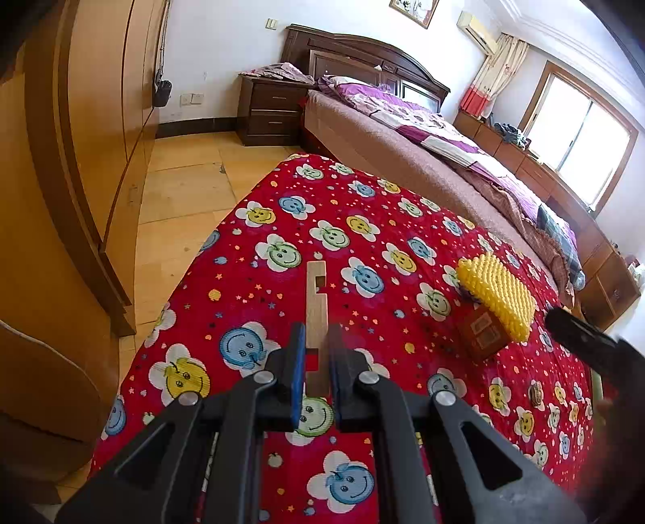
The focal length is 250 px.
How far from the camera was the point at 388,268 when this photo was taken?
0.23m

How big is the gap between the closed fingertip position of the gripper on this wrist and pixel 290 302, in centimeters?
5.0

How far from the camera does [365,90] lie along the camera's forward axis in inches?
57.17

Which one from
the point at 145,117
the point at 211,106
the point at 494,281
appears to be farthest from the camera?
the point at 211,106

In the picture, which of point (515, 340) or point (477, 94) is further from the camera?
point (477, 94)

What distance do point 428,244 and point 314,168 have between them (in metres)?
0.18

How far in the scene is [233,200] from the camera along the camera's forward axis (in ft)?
3.70

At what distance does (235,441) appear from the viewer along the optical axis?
4.9cm

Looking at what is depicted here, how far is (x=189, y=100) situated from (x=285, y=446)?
6.671 feet

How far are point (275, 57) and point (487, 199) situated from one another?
1.75m

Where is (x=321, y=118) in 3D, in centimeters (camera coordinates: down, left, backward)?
(-94.7, -1.0, -138.9)

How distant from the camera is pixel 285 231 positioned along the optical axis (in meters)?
0.22

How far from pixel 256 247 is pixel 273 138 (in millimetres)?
1707

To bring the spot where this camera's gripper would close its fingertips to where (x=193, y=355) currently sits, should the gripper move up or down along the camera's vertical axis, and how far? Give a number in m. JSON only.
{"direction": "down", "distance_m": 0.019}

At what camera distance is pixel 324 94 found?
4.740 ft

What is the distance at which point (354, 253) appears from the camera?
0.23m

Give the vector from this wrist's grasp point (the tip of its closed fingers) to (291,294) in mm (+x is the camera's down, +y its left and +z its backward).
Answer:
(-14, 20, -49)

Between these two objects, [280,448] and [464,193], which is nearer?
[280,448]

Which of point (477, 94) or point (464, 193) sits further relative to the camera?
point (477, 94)

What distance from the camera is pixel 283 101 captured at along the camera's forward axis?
1.43 metres

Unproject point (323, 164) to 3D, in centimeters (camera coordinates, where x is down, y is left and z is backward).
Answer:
(-15.1, -0.5, -34.4)

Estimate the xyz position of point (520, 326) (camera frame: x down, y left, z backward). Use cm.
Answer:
(4.4, -14.7, -13.4)

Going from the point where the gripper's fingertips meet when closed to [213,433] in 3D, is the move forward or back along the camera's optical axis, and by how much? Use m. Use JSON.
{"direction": "back", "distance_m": 0.068}

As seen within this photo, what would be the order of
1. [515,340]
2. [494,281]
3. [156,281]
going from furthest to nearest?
[156,281] > [494,281] > [515,340]

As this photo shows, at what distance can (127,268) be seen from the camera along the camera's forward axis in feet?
1.98

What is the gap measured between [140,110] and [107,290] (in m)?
0.79

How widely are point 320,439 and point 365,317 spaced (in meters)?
0.10
